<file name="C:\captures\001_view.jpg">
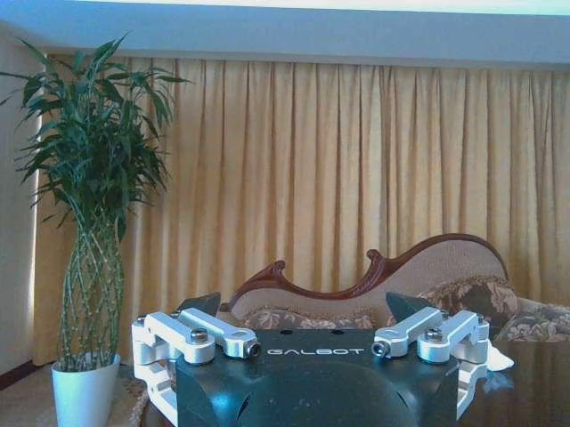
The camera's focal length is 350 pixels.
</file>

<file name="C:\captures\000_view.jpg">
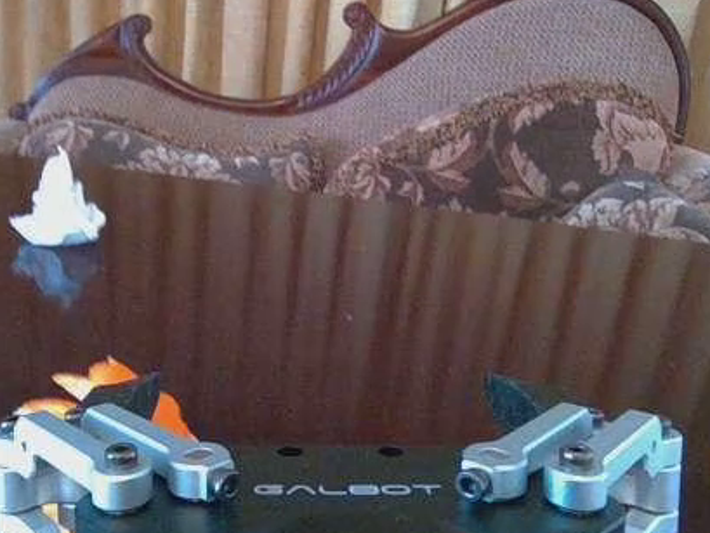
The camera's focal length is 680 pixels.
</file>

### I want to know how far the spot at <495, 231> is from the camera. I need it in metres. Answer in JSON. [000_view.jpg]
{"estimate_m": 0.51}

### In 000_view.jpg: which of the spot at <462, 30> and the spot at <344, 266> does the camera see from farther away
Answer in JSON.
{"estimate": "spot at <462, 30>"}

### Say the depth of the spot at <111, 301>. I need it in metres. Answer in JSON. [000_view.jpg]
{"estimate_m": 0.35}

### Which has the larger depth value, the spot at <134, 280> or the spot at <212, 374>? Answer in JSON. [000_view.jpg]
{"estimate": "spot at <134, 280>"}

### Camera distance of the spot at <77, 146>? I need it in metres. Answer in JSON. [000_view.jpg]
{"estimate_m": 1.45}

